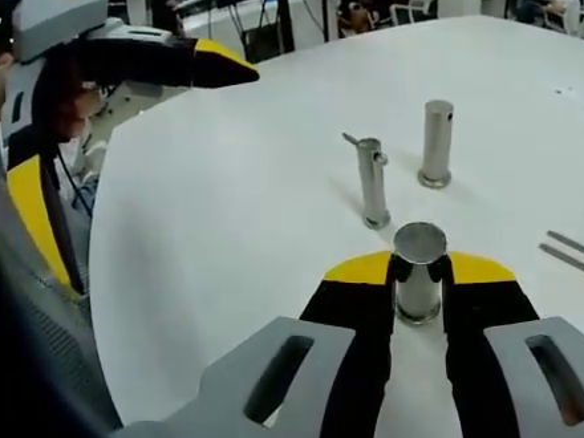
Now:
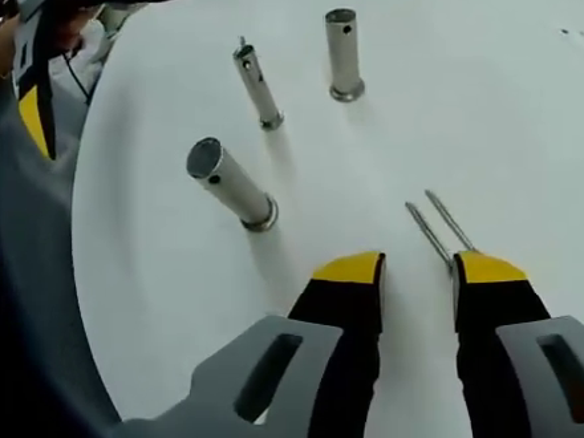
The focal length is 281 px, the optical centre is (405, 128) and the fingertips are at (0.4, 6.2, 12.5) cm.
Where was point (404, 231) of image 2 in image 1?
[556, 272]
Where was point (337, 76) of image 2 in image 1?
[429, 163]
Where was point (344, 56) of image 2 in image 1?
[441, 142]
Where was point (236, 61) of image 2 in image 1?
[362, 154]
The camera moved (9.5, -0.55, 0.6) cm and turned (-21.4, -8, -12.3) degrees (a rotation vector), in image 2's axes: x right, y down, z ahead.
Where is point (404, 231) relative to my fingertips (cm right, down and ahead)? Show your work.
In image 1: (556, 272)
Lens distortion: too large to triangulate
Depth: about 14.6 cm
Right of the camera: about -0.1 cm
Down from the camera: about 5.6 cm
Offset = (right, down, depth) - fingertips = (-0.1, 5.6, 14.6) - (0.4, 6.2, 12.5) = (-0.5, -0.6, 2.1) cm
If I closed now, would that point be between the fingertips? no
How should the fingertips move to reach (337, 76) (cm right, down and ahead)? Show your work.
In image 1: (429, 163)
Lens distortion: small
Without the rotation = (429, 163) rotated by (21.4, 8, 12.3) degrees = (474, 66)
Shift in x = 474 - 337 = 137 px
Pixels from centre = 474 - 405 = 69 px
Depth = (focal length * move right - pixels from centre * move ahead) / shift = (281 * 9.5 - 69 * 0.6) / 137 = (2669.5 - 41.4) / 137 = 2628.1 / 137 = 19.2 cm
Right of the camera: about -4.8 cm
Down from the camera: about -3.7 cm
Offset = (right, down, depth) - fingertips = (-4.8, -3.7, 19.2) - (0.4, 6.2, 12.5) = (-5.2, -9.9, 6.7) cm
If I closed now, would that point be between the fingertips? no
